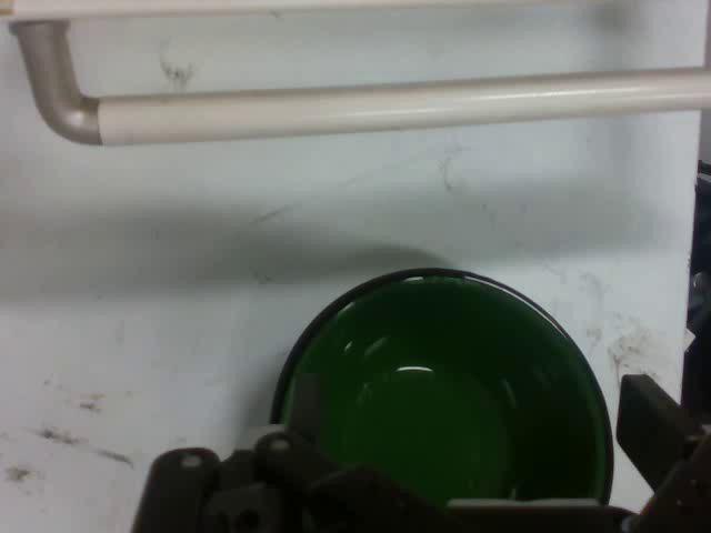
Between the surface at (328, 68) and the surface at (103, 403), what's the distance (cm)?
22.0
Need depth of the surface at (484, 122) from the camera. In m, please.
0.294
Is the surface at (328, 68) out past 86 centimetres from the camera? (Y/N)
N
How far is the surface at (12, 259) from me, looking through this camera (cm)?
35.6
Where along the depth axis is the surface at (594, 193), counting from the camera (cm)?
40.5
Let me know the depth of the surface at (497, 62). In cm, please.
39.9
